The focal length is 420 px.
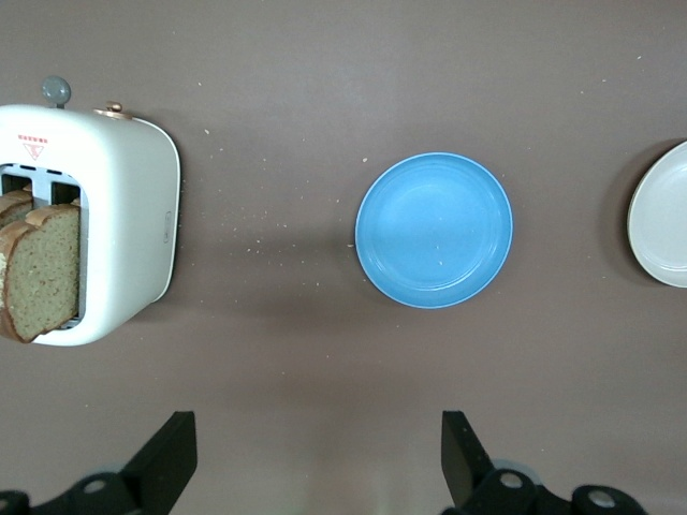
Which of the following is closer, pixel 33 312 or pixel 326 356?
pixel 33 312

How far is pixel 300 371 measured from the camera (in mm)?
591

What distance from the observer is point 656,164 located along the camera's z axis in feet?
1.666

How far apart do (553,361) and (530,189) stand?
25.1 centimetres

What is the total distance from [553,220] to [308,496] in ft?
1.786

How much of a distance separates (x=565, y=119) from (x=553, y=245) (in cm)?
16.0

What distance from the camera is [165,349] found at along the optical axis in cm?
57.8

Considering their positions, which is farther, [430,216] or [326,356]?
[326,356]

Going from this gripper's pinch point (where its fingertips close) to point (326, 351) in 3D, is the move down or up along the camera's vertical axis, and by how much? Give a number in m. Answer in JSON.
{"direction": "down", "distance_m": 0.063}

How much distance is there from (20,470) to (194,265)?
0.428m

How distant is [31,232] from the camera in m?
0.330

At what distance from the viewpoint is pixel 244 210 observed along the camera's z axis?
1.749 ft

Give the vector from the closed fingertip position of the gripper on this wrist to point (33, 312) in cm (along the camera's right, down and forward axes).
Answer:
(-25.3, -2.0, 18.2)

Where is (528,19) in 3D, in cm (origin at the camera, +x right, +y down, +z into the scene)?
(21.4, -28.6, 48.5)

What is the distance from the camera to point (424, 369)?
1.949 feet

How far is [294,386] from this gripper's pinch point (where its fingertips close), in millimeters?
453

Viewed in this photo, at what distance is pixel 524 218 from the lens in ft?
1.782

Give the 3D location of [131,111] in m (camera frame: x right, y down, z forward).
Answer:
(-0.261, -0.183, 0.500)

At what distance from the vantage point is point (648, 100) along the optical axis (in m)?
0.510

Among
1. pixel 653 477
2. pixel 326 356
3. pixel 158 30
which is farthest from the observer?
pixel 653 477

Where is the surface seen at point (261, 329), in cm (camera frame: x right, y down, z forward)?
(-11.8, 9.4, 57.4)

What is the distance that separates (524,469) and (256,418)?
419 mm

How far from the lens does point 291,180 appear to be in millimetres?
525

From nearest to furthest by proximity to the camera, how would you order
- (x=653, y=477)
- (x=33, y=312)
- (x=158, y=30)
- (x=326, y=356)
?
(x=33, y=312)
(x=158, y=30)
(x=326, y=356)
(x=653, y=477)

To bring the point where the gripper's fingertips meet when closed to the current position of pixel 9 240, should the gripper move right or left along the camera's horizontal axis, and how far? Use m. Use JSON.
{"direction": "left", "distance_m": 0.248}

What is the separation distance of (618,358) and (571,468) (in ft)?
0.628

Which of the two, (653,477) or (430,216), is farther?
(653,477)
